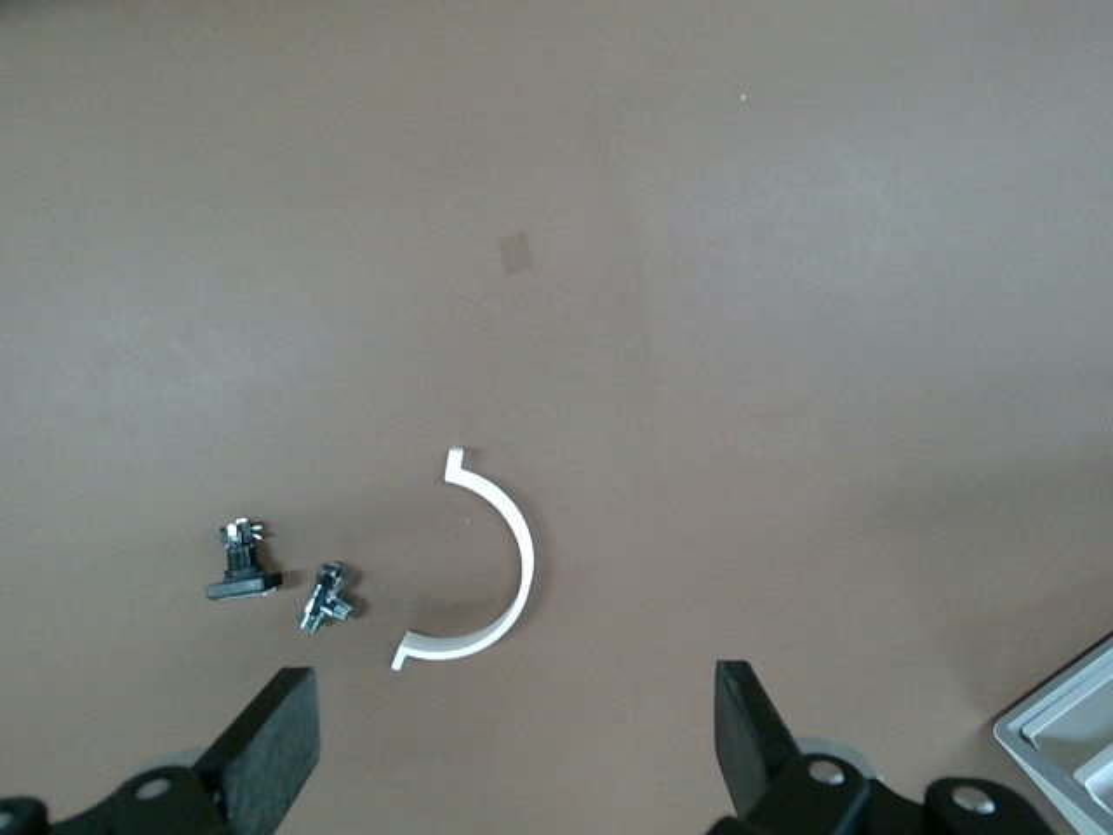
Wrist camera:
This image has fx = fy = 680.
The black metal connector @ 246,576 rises 0.02 m from the work surface.
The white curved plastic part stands 0.02 m high.
